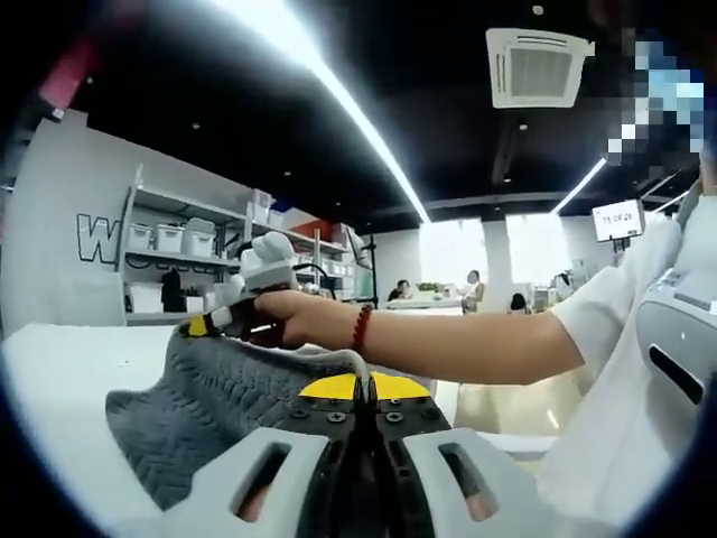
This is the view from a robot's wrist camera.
- the spot at pixel x=170, y=239 camera range: 1.7 meters
- camera-to-spot at pixel x=508, y=130 distance: 2.2 meters
- the spot at pixel x=398, y=172 → the spot at pixel x=170, y=239 length: 3.0 meters
- lens-to-spot at pixel x=214, y=179 distance: 2.8 meters
